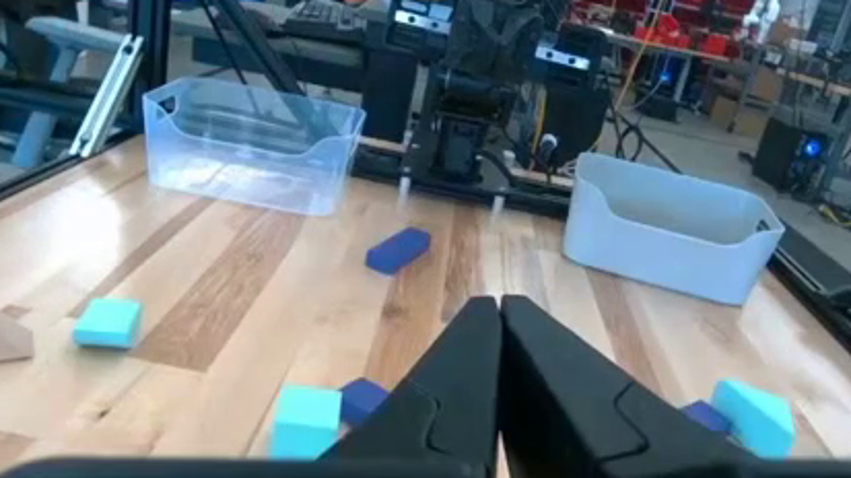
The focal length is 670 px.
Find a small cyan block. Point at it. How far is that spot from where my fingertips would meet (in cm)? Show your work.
Where the fingertips would meet: pixel (500, 326), depth ≈ 10.9 cm
Small cyan block: pixel (110, 320), depth ≈ 38.6 cm
Ahead = object depth − fingertip depth = 38.6 − 10.9 = 27.7 cm
Right of the fingertips ≈ -19.9 cm
Down from the fingertips ≈ 4.4 cm
Total distance = √(ahead² + right² + down²) = √(27.7² + (-19.9)² + 4.4²) = 34.4 cm
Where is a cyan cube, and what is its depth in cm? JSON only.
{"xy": [755, 411], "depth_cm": 40.9}
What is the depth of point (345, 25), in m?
1.27
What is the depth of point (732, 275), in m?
0.61
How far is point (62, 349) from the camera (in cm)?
37.6
